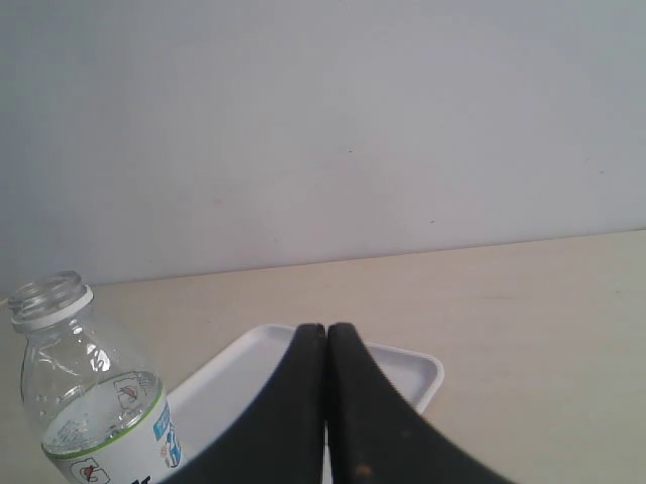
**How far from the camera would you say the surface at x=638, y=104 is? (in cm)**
Around 56.9 cm

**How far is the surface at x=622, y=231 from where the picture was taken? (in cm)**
Around 62.9 cm

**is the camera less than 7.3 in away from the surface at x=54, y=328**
No

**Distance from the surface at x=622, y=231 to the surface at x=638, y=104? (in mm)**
Around 158 mm

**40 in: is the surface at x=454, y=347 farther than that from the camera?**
No

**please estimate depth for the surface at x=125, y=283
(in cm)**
Around 89.6 cm

